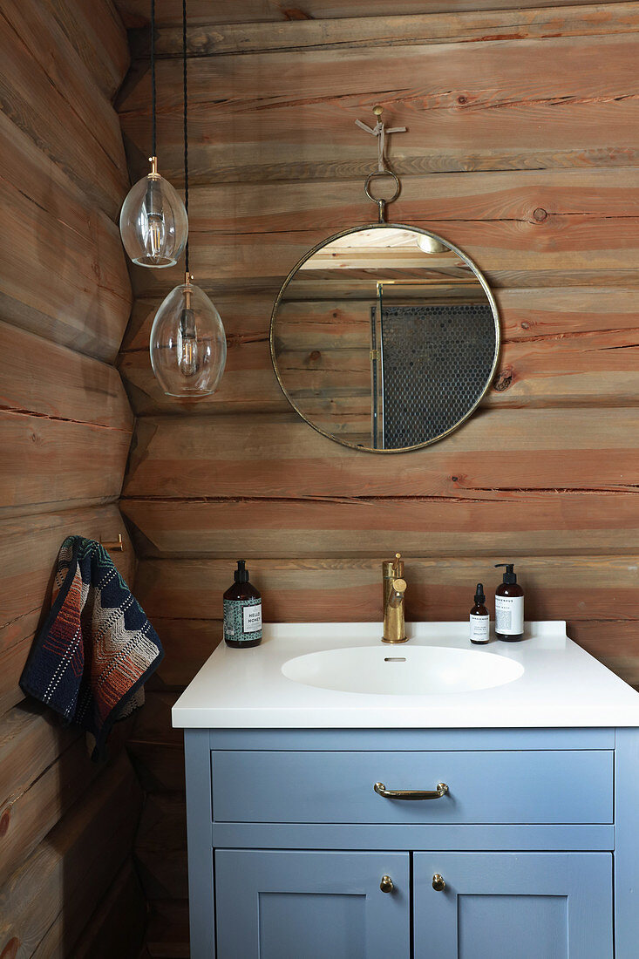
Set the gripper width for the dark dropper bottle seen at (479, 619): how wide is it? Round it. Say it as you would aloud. Four centimetres.
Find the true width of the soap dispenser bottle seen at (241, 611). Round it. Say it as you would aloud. Eight centimetres.
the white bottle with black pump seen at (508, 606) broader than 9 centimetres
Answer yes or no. No.
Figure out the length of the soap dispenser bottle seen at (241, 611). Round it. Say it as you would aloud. Twenty centimetres.
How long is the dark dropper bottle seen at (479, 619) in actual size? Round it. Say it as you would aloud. Thirteen centimetres.
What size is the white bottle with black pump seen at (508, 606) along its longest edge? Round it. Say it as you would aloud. Seventeen centimetres.
